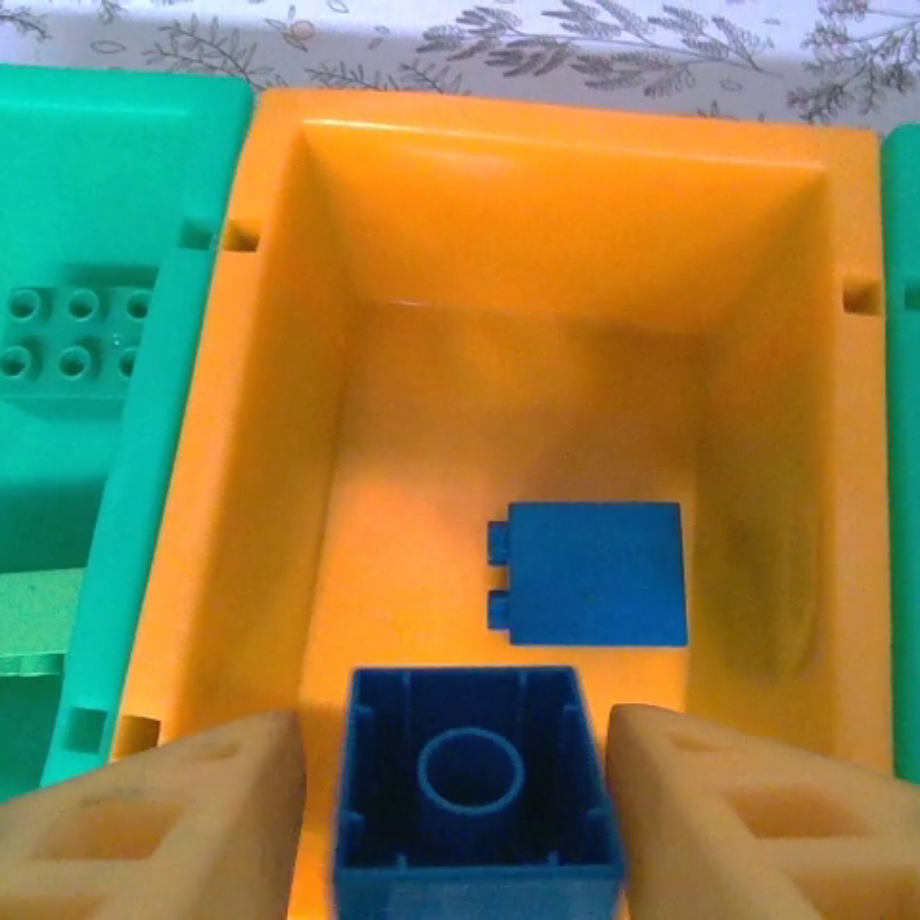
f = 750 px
fingertip-to-orange bin seen at (307, 384) displacement - left by 0.032m, up by 0.016m, forward by 0.091m
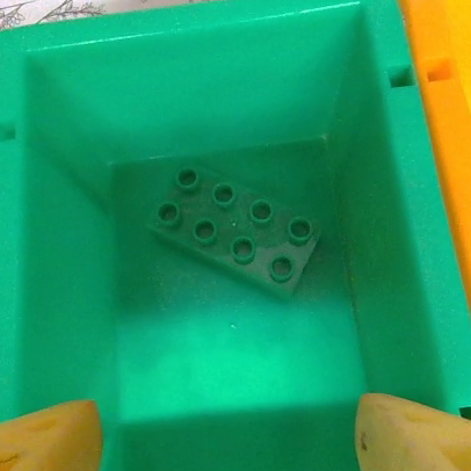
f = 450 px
fingertip-to-green lego seen at (233, 224) displacement - right by 0.003m, up by 0.005m, forward by 0.097m
